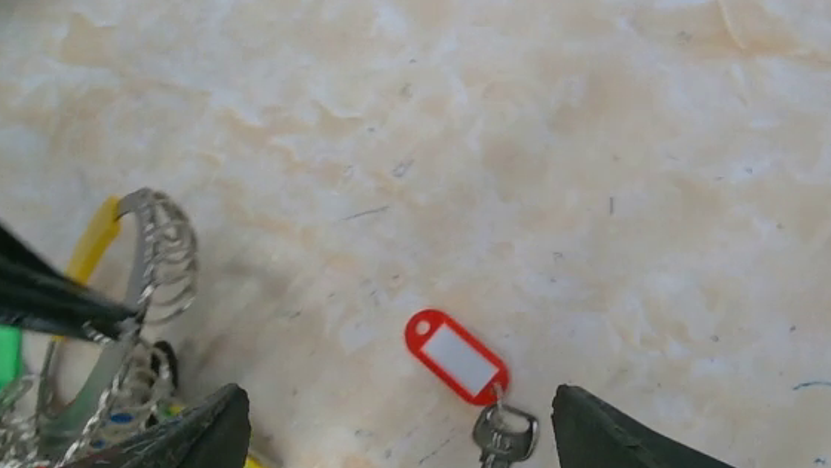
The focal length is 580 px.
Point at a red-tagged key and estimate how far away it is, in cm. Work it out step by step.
Pixel: (451, 352)
Edges: (411, 318), (494, 390)
Apparent span = sqrt((494 - 411)^2 + (390 - 318)^2) = 110 px
Actual span ≈ 4.6 cm
Depth = focal length * actual span / apparent span = 580 * 4.6 / 110 = 24.3 cm
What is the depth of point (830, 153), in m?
0.231
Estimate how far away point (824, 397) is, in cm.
21.6
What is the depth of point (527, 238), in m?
0.245
